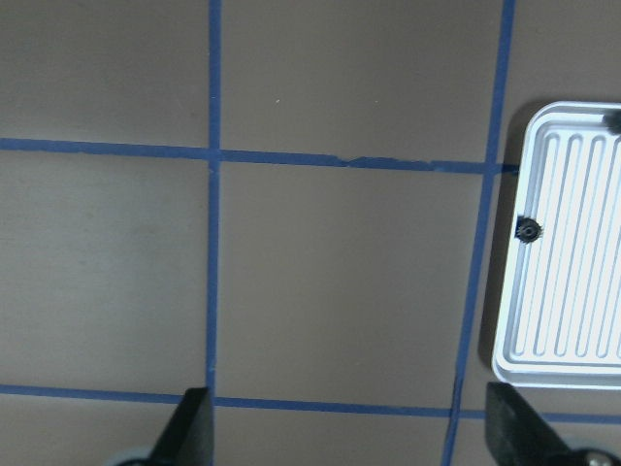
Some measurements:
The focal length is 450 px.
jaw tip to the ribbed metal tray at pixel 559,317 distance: 14 inches
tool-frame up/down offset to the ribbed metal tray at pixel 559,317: down 2 inches
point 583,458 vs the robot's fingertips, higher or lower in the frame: lower
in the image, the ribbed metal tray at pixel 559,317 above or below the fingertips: above
